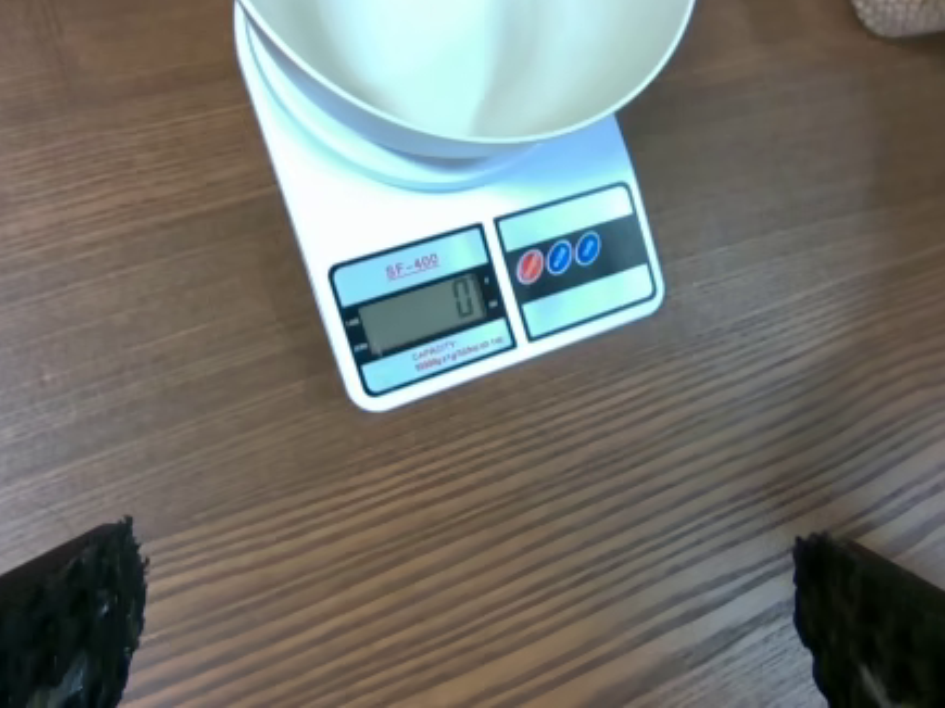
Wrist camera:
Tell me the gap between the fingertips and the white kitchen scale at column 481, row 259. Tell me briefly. About 21.0 centimetres straight-line.
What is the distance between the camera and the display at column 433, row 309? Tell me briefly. Its depth is about 29.1 centimetres.
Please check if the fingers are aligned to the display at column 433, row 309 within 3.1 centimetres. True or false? false
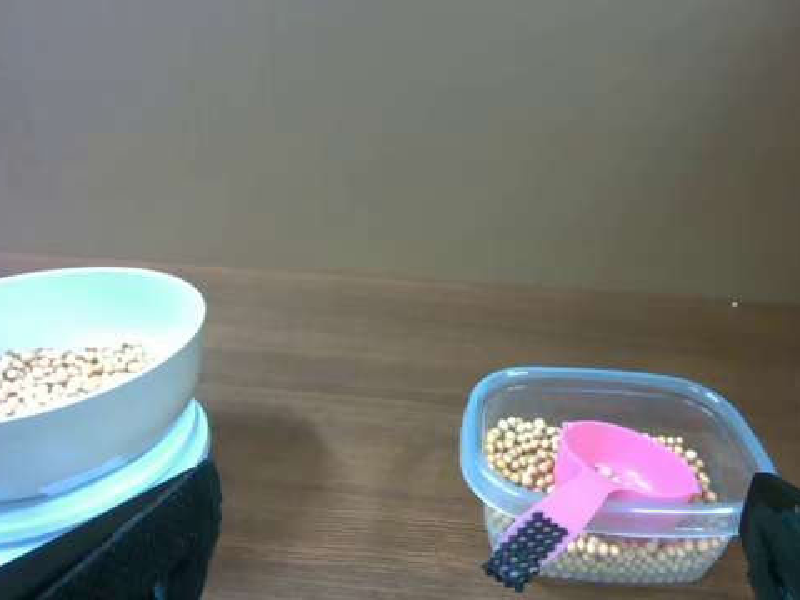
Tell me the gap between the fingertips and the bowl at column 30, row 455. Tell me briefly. About 24.9 centimetres straight-line.
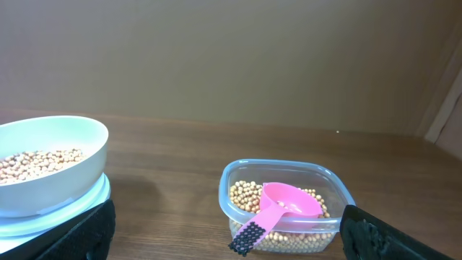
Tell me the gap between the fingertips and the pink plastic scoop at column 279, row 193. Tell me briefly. About 24.1 centimetres straight-line.
